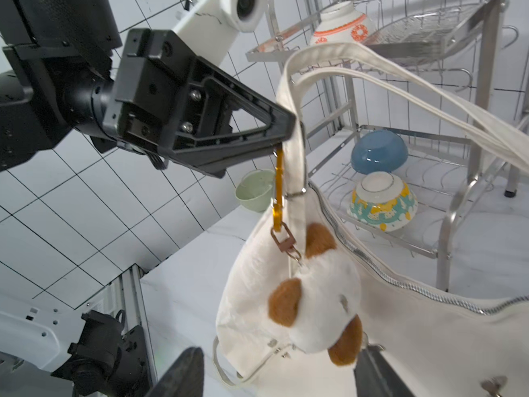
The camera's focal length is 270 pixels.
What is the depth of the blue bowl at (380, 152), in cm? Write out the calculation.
Real span: about 10.7 cm
Edge pixels: (351, 154), (406, 148)
Span in the image = sqrt((406 - 351)^2 + (154 - 148)^2) = 55 px
Distance from the camera = focal length * real span / span in the image = 270 * 10.7 / 55 = 52.5 cm
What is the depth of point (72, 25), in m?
0.179
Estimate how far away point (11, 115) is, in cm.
19.7
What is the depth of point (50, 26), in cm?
17.7
